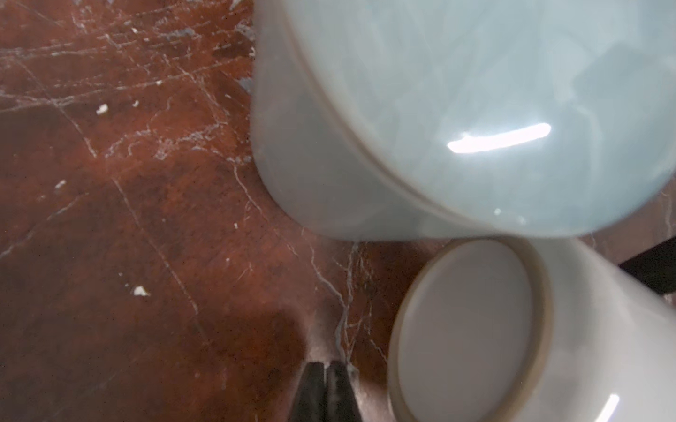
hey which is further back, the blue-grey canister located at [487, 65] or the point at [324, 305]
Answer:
The point at [324, 305].
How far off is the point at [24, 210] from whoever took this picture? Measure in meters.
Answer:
0.093 m.
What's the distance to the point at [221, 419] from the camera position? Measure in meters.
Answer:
0.105 m.
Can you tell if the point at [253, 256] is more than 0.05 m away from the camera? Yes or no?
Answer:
Yes.
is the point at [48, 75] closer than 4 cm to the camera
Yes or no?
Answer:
No.
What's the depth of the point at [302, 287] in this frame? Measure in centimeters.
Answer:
11.8 cm.
